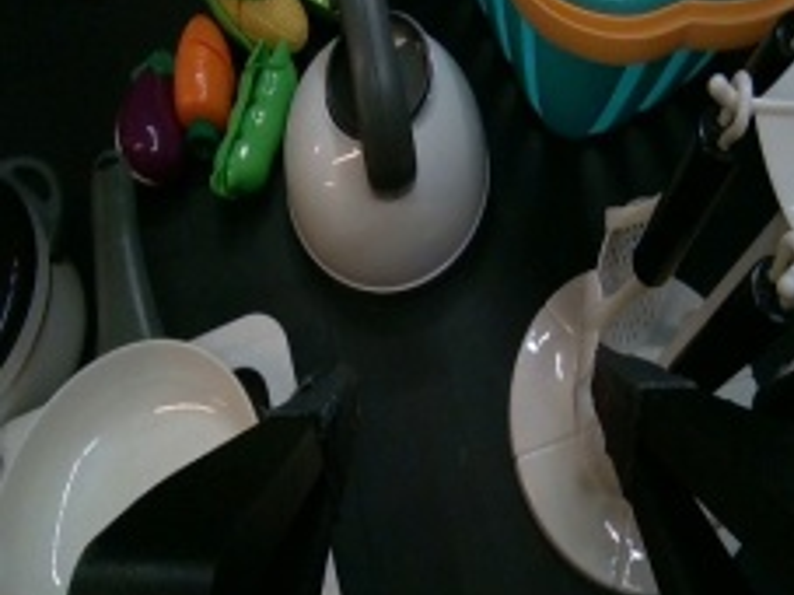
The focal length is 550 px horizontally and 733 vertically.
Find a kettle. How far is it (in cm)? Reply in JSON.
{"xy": [383, 141], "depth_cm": 24.3}
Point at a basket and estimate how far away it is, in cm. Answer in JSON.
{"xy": [599, 82], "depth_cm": 28.1}
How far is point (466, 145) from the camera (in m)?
0.296
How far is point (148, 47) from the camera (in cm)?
38.4
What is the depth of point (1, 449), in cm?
26.4
